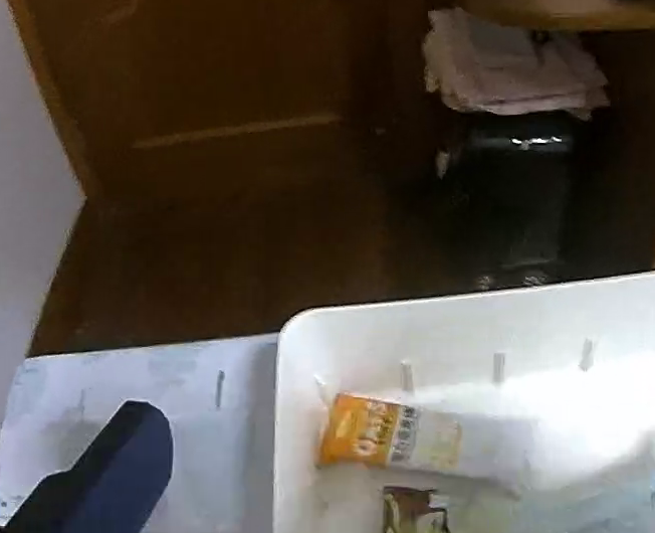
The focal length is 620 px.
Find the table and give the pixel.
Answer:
(185, 459)

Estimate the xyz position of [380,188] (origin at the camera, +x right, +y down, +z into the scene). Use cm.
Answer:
(13.1, -19.5, 153.9)

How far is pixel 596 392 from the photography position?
1.210 feet

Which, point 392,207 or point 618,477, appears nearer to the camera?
point 618,477

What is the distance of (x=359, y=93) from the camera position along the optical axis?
4.578ft

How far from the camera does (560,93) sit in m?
0.95

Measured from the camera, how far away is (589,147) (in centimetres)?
101.5

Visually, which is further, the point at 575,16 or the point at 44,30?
the point at 44,30

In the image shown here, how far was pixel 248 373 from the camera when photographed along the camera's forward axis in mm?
431

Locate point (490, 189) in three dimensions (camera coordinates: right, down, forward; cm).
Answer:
(29.5, -13.9, 108.7)

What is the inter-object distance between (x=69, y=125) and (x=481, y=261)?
1052mm

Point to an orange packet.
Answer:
[391,433]

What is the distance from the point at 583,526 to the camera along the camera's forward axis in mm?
277

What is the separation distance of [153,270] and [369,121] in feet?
2.08

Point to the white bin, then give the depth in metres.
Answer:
(305, 358), 0.350 metres

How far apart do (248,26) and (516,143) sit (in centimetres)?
65.2

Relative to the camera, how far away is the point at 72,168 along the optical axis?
152.6cm

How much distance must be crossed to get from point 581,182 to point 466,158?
0.22m

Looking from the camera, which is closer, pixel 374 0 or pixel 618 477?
pixel 618 477

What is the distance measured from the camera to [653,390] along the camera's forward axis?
14.22 inches
